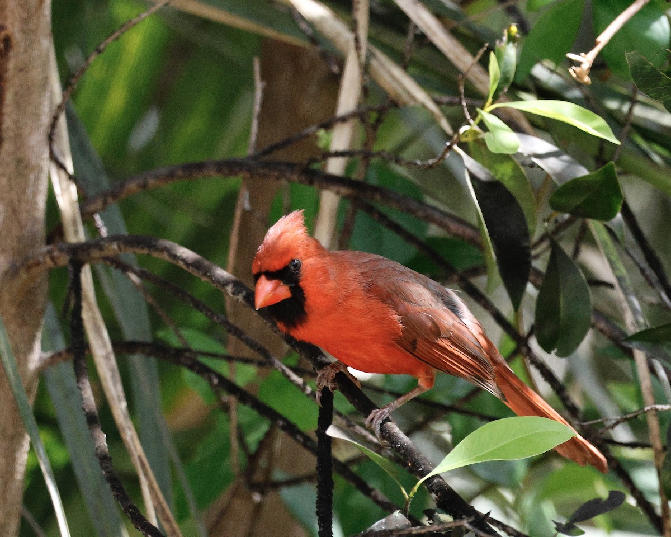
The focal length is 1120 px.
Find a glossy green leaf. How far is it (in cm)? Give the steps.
Pixel: (501, 229)
Edge pixels: (461, 151), (519, 306)
Size in the image = √((519 − 461)² + (306 − 151)²) = 165 px
Real size ≈ 9.1 cm
Distance from the camera = focal length × real size / size in the image = 1120 × 9.1 / 165 = 61.8 cm
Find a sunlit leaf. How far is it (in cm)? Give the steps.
Pixel: (506, 442)
Edge pixels: (421, 479), (569, 427)
Size in the image = √((569 − 421)² + (479 − 427)²) = 157 px
Real size ≈ 6.9 cm
Distance from the camera = focal length × real size / size in the image = 1120 × 6.9 / 157 = 49.2 cm
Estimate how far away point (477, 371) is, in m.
0.685
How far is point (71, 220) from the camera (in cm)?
68.8
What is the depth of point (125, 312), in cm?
75.3
